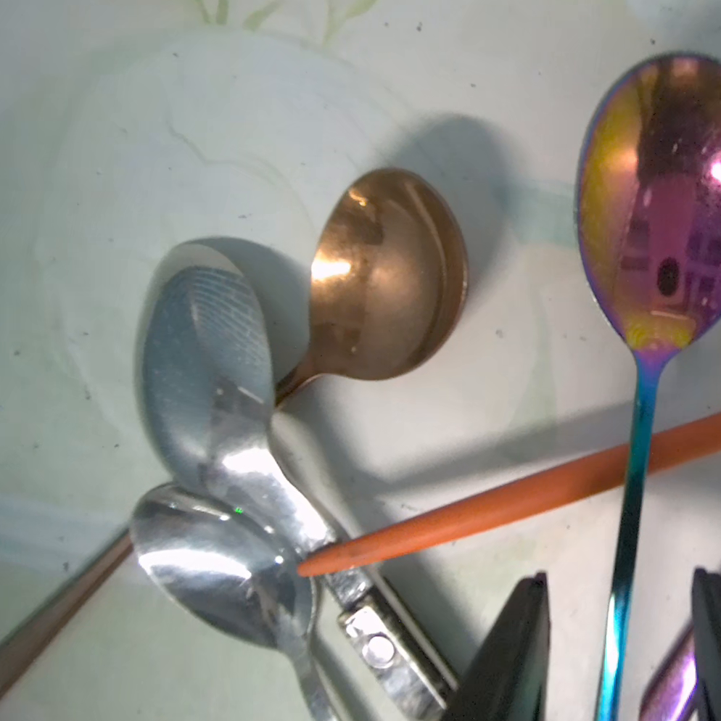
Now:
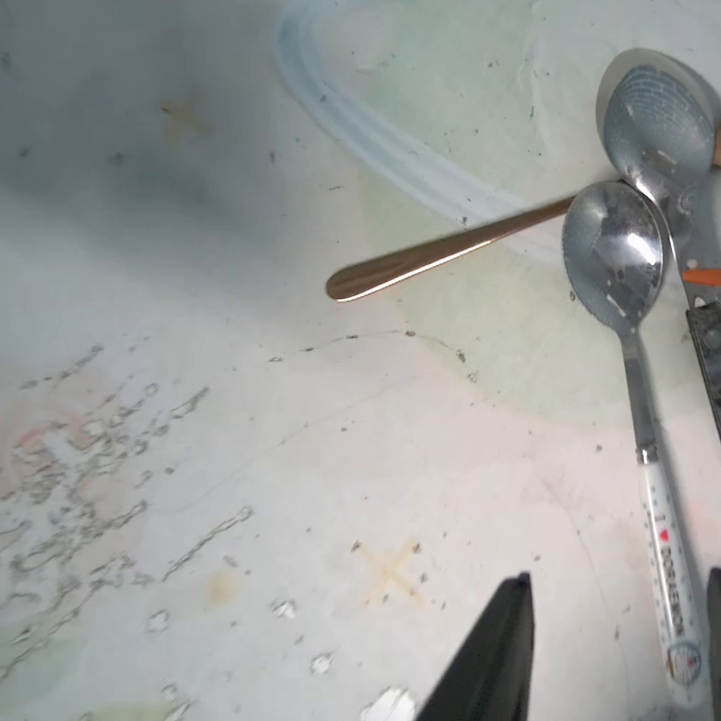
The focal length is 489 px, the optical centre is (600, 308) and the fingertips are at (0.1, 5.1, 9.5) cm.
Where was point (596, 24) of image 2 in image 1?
[116, 237]
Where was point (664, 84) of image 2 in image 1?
[210, 290]
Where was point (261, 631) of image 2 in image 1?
out of view
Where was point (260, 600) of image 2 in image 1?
out of view
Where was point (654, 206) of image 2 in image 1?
[234, 493]
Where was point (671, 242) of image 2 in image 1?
[271, 535]
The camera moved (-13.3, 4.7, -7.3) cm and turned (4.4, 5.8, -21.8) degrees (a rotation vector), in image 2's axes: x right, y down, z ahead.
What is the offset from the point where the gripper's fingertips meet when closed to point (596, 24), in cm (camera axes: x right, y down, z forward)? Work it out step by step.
In image 1: (116, 237)
Lens distortion: small
Without the rotation = (116, 237) rotated by (-4.4, -5.8, 21.8) degrees = (84, 70)
Parallax in x = 84 - 596 = -512 px
Pixels from centre = 84 - 600 = -516 px
Depth = (focal length * move right - pixels from centre * move ahead) / parallax = (489 * (-13.3) - (-516) * (-7.3)) / (-512) = (-6503.7 - 3766.8) / (-512) = -10270.5 / (-512) = 20.1 cm
Right of the camera ≈ -0.2 cm
Down from the camera ≈ -10.9 cm
From the fingertips = (right, down, depth) - fingertips = (-0.2, -10.9, 20.1) - (0.1, 5.1, 9.5) = (-0.3, -16.0, 10.6) cm
Between the fingers? no
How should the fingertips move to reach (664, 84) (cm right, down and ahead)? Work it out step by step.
In image 1: (210, 290)
Lens distortion: small
Without the rotation = (210, 290) rotated by (-4.4, -5.8, 21.8) degrees = (160, 162)
Parallax in x = 160 - 664 = -504 px
Pixels from centre = 160 - 600 = -440 px
Depth = (focal length * move right - pixels from centre * move ahead) / parallax = (489 * (-13.3) - (-440) * (-7.3)) / (-504) = (-6503.7 - 3212) / (-504) = -9715.7 / (-504) = 19.3 cm
Right of the camera ≈ 2.5 cm
Down from the camera ≈ -8.2 cm
From the fingertips = (right, down, depth) - fingertips = (2.5, -8.2, 19.3) - (0.1, 5.1, 9.5) = (2.4, -13.3, 9.8) cm
Between the fingers? no
